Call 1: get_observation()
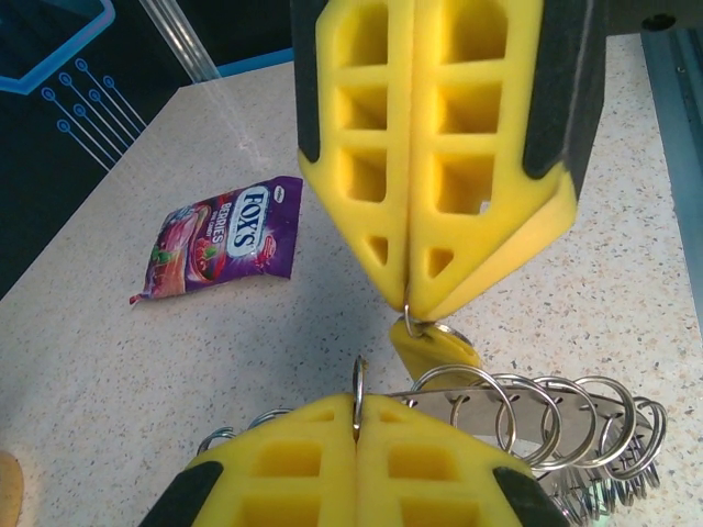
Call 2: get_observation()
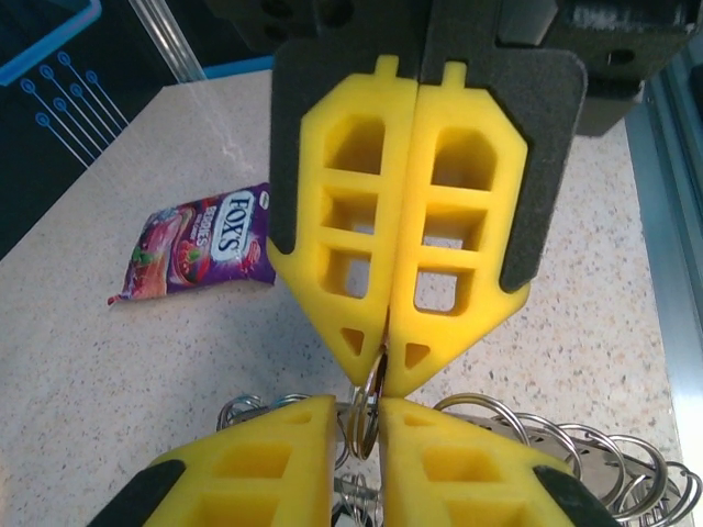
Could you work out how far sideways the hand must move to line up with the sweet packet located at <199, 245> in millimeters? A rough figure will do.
left by 148
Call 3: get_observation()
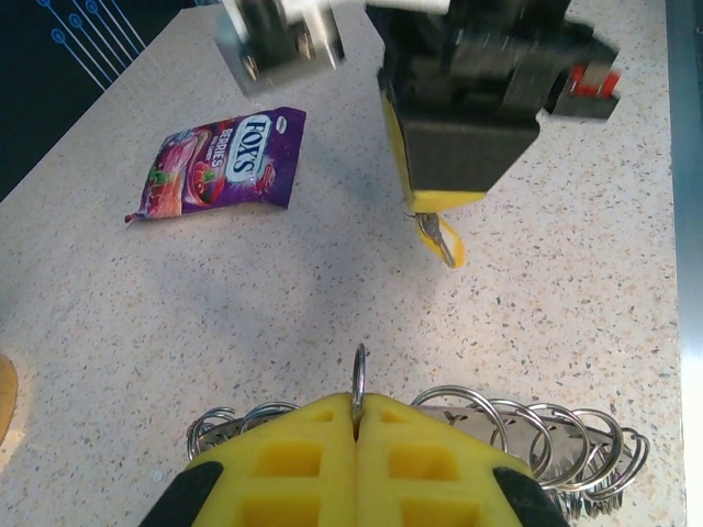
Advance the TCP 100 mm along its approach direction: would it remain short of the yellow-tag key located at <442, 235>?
Yes.
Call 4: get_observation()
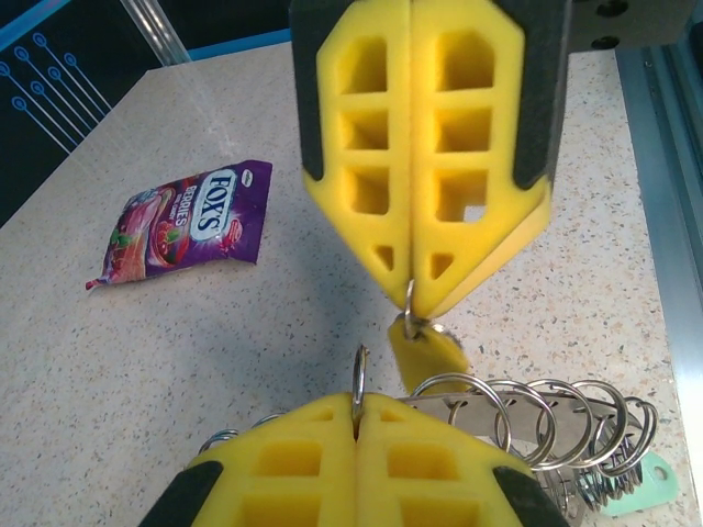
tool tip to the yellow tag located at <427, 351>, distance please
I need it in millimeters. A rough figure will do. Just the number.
27
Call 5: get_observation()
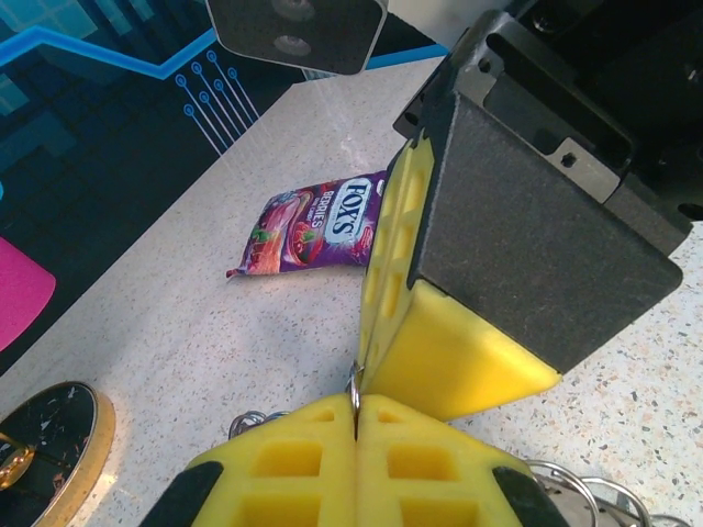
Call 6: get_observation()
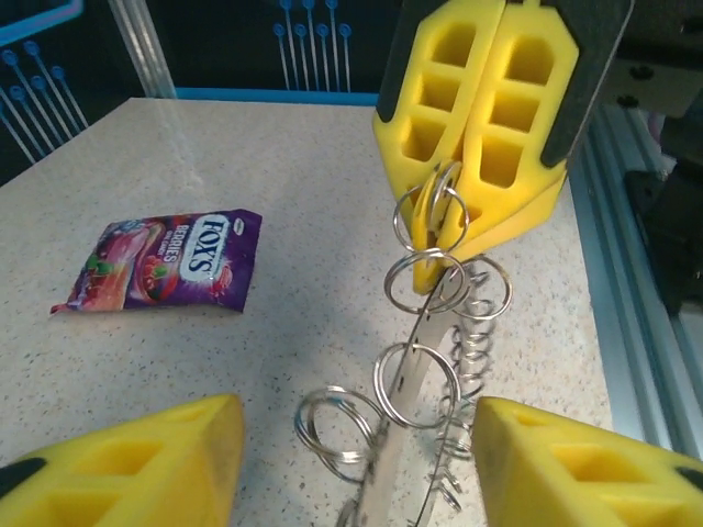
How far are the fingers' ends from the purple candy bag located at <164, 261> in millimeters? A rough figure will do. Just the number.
333
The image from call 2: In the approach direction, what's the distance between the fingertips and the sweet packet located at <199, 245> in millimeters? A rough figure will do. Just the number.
290
